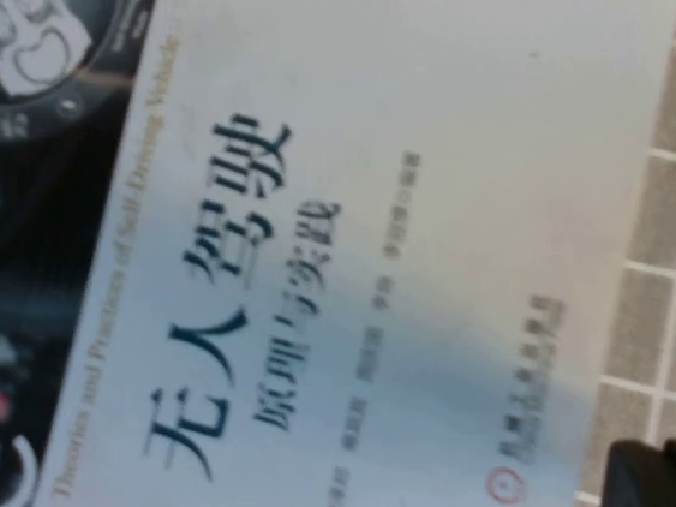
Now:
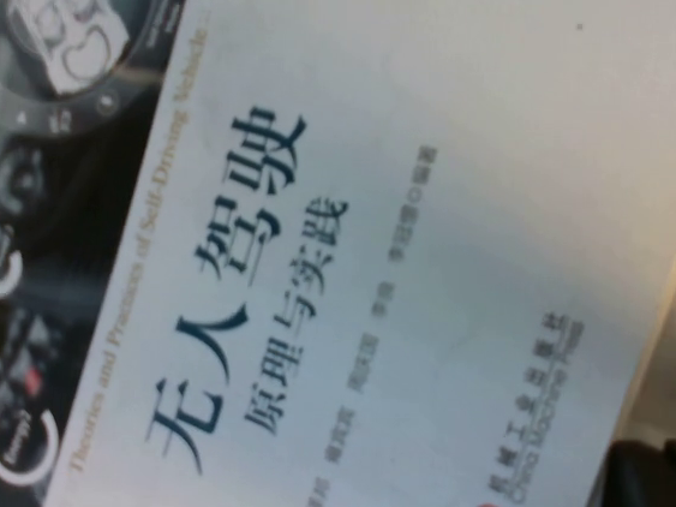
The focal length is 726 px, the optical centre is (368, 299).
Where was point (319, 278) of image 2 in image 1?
moved
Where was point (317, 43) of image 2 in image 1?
out of view
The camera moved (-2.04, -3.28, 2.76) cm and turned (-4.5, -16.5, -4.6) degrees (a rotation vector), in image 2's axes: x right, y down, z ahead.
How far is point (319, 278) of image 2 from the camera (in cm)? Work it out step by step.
Same point in image 1: it moved, so can't triangulate
Depth: about 12.6 cm
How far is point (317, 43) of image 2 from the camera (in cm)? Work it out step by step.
Same point in image 1: out of view, so can't triangulate
Depth: about 12.6 cm
